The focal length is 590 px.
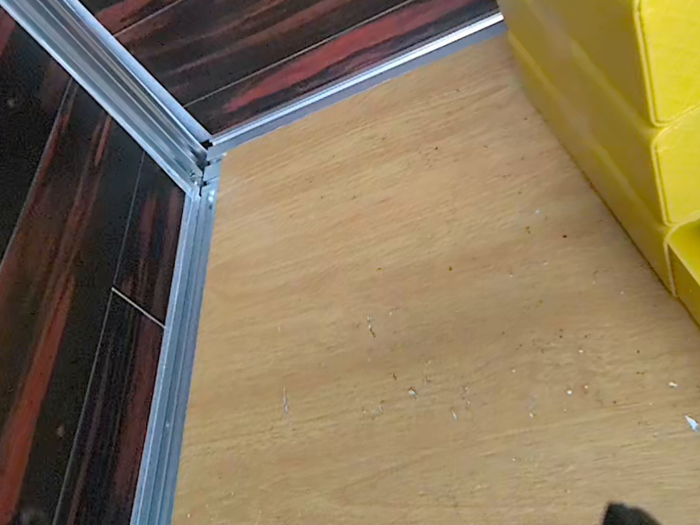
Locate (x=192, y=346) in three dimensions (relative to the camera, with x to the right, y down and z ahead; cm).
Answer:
(-14.5, 7.0, 54.6)

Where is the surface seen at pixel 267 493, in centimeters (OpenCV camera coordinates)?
(-6.0, 15.2, 43.7)

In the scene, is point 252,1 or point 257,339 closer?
point 257,339

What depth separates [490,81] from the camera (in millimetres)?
521

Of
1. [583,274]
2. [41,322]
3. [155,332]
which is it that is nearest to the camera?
[583,274]

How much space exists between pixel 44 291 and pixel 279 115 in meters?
0.290

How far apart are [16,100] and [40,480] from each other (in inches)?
11.58

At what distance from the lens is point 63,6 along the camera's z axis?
1.715ft

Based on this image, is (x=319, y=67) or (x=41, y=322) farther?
(x=319, y=67)

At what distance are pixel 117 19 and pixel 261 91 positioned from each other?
16.2 cm

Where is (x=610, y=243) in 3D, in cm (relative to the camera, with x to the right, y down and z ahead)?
(17.2, -1.4, 40.8)

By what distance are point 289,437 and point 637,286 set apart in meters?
0.256

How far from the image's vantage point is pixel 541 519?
35.4 cm

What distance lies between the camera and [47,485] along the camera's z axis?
45.7 centimetres

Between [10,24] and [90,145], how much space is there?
4.83 inches

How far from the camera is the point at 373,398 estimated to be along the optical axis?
434mm

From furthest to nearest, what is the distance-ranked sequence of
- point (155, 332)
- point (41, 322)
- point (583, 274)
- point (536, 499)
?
point (155, 332) > point (41, 322) > point (583, 274) > point (536, 499)

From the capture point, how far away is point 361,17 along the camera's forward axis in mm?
562

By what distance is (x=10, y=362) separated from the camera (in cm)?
44.5

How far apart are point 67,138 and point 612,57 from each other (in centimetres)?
47.4

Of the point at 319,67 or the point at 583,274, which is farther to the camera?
the point at 319,67

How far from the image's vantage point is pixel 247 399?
0.482 m

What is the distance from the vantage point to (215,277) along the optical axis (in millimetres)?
560
